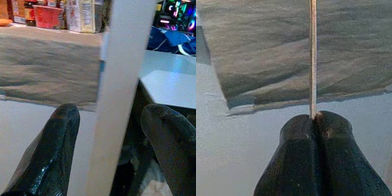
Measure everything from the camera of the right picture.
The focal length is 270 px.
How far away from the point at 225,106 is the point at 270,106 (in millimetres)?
70

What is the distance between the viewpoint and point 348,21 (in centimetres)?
35.7

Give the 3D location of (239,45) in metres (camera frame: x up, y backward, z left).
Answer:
(0.069, -0.345, 0.072)

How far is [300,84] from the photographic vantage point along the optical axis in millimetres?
402

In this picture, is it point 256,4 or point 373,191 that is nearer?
point 373,191

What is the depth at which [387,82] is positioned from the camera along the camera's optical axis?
437mm

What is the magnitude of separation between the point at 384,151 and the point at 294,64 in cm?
29.7

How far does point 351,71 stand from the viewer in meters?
0.41

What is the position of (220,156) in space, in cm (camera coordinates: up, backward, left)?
(-10.6, -47.3, 13.4)

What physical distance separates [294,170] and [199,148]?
0.43 meters

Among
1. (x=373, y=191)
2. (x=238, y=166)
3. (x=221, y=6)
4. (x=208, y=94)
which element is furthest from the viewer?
(x=238, y=166)

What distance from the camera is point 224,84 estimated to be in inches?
14.61

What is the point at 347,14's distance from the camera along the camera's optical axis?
1.150 ft

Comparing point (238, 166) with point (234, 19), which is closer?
point (234, 19)

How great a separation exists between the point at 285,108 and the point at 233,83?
100 mm

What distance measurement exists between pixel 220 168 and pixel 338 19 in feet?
1.11

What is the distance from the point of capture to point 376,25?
368mm

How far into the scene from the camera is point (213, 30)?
32.8cm

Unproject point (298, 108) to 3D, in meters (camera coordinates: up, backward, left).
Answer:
(-0.017, -0.435, -0.007)

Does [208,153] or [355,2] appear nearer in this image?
[355,2]

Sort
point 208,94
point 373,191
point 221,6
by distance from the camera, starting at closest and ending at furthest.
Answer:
point 373,191, point 221,6, point 208,94

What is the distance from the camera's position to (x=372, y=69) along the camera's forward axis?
413 mm

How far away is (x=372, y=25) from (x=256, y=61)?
16.9 centimetres
